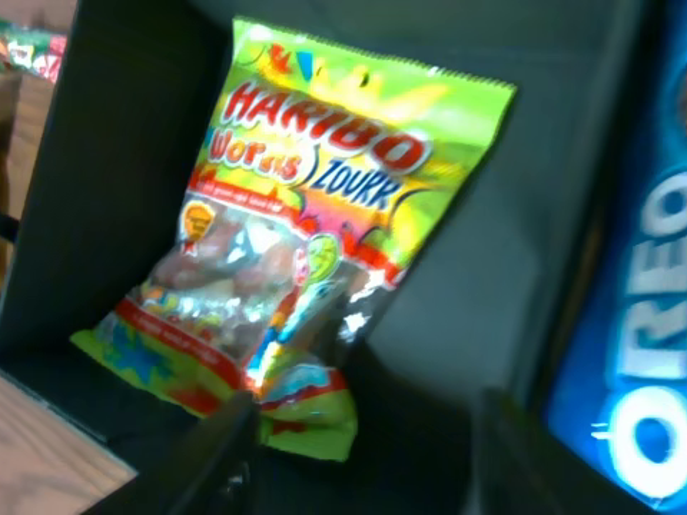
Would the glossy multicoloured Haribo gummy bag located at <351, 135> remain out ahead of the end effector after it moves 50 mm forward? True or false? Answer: True.
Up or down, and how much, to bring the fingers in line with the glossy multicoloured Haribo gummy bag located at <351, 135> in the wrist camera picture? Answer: Offset is 36 mm up.
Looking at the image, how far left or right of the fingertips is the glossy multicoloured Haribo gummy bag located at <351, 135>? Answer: About 5 mm to the left, I think.
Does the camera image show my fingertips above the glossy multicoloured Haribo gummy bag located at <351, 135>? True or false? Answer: False.
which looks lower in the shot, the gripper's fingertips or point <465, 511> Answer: In the shot, point <465, 511> appears lower than the gripper's fingertips.
